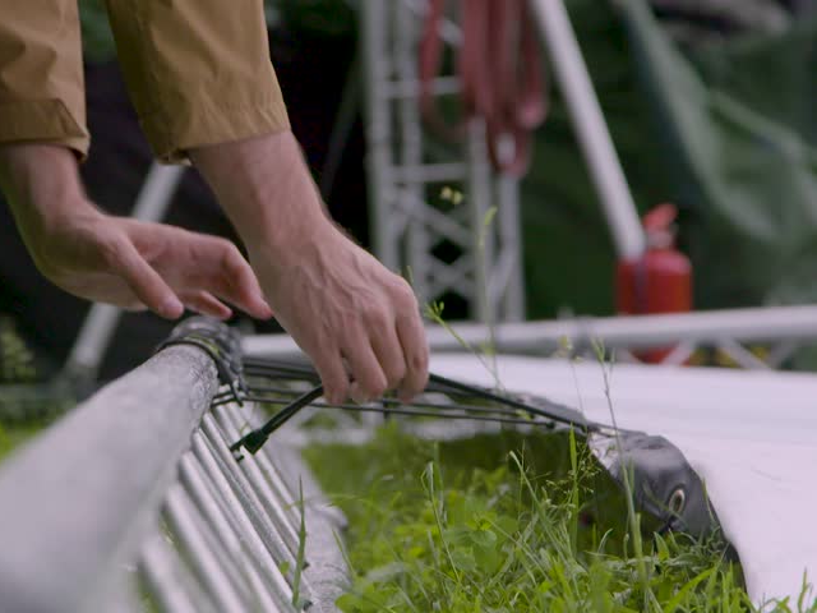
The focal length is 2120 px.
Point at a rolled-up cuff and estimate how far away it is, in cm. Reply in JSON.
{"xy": [211, 127], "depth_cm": 190.1}
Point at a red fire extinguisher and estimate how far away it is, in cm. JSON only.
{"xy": [655, 276], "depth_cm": 480.8}
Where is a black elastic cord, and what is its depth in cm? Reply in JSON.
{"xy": [275, 423], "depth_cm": 196.5}
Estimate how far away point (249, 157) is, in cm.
188.0
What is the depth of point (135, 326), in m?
6.105
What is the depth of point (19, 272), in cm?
600.0
